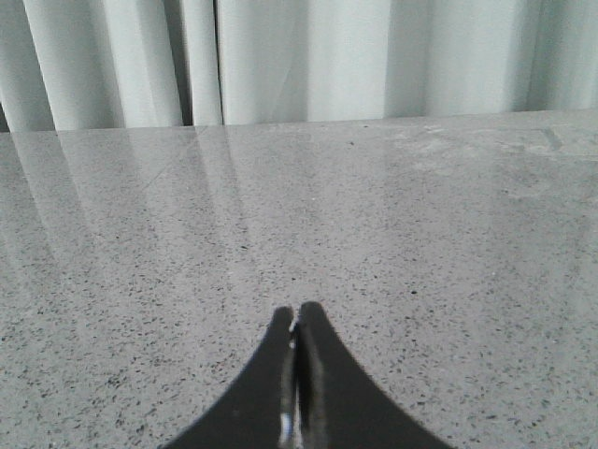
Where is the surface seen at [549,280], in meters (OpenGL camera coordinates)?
(0.152, -0.040, -0.279)

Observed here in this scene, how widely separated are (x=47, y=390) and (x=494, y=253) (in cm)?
27.2

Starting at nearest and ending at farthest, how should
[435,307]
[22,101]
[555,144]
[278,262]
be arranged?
[435,307] < [278,262] < [555,144] < [22,101]

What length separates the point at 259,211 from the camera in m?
0.392

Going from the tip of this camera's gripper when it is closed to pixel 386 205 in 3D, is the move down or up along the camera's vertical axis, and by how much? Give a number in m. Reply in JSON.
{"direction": "up", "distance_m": 0.039}

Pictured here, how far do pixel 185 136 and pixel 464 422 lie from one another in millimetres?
525

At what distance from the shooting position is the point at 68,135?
66.5 cm

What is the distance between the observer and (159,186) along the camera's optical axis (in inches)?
18.18

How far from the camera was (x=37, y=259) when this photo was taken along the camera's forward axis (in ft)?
1.115

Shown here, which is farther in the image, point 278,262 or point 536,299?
point 278,262

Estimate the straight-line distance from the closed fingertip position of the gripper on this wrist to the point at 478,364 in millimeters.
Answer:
140

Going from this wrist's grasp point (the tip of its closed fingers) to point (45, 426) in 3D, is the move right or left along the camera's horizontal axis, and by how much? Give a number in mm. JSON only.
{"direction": "left", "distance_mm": 113}

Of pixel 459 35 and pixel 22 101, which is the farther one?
pixel 22 101

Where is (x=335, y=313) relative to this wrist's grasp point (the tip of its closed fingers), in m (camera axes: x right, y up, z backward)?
(0.020, -0.025, -0.145)

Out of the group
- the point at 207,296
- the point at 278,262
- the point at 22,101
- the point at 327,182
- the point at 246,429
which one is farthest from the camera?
the point at 22,101

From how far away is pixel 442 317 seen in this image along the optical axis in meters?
0.253

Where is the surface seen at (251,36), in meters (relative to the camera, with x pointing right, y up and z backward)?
(-0.059, 0.236, -0.620)

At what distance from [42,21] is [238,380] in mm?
704

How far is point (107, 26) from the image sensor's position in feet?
2.096

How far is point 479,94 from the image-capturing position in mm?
632

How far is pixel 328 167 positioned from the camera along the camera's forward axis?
48.1cm

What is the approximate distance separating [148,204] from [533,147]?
40.3 centimetres

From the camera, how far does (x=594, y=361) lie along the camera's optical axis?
0.218 metres

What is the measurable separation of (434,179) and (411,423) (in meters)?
0.391

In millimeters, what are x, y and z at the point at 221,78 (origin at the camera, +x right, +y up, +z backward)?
(-104, 190, -647)

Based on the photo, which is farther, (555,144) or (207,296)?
(555,144)

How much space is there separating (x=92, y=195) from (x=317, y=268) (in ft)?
0.863
